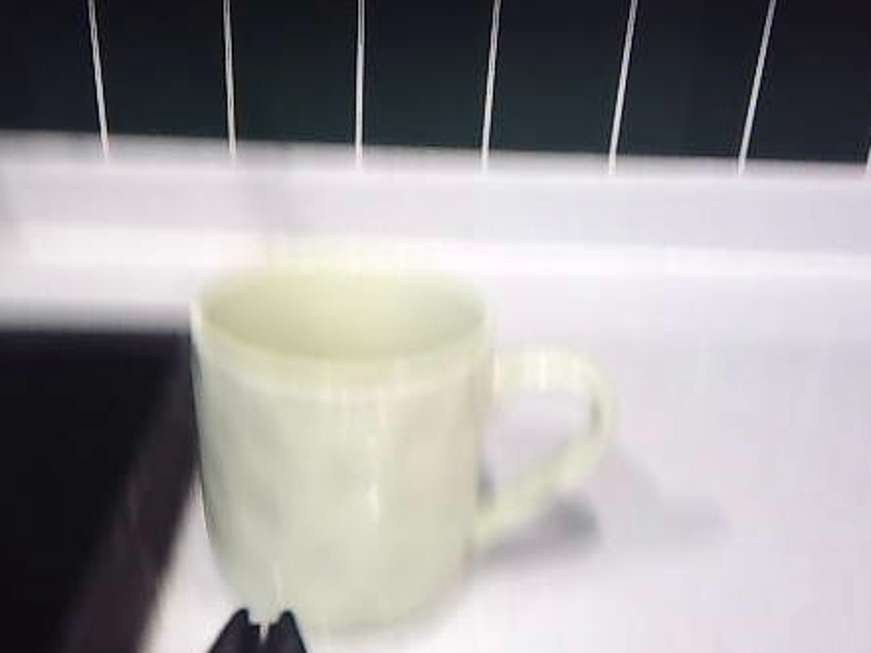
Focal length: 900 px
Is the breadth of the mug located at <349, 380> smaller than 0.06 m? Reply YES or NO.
NO

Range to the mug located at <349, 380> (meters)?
0.236

